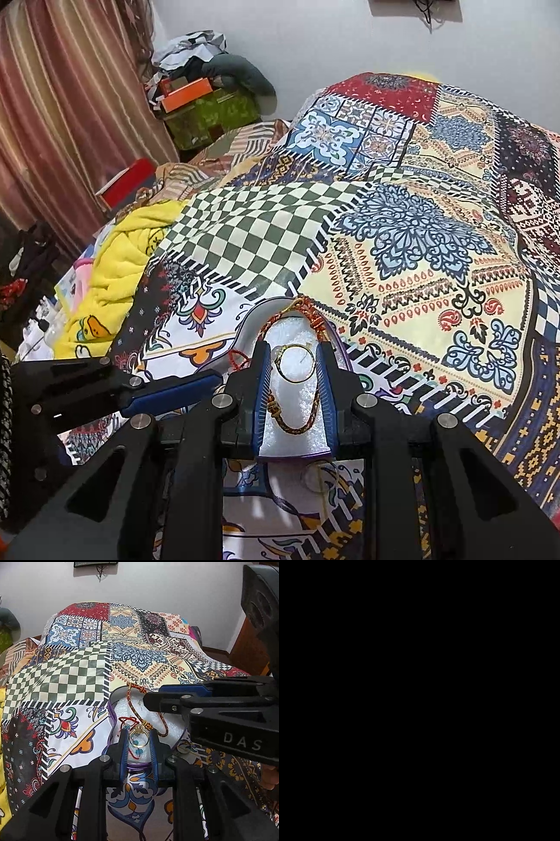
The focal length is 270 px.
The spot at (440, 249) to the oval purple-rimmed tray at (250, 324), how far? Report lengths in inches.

5.6

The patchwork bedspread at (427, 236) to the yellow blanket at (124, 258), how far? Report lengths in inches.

18.0

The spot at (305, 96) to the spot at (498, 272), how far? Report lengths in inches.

60.7

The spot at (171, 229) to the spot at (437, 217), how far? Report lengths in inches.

12.7

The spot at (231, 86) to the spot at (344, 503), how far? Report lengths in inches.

66.8

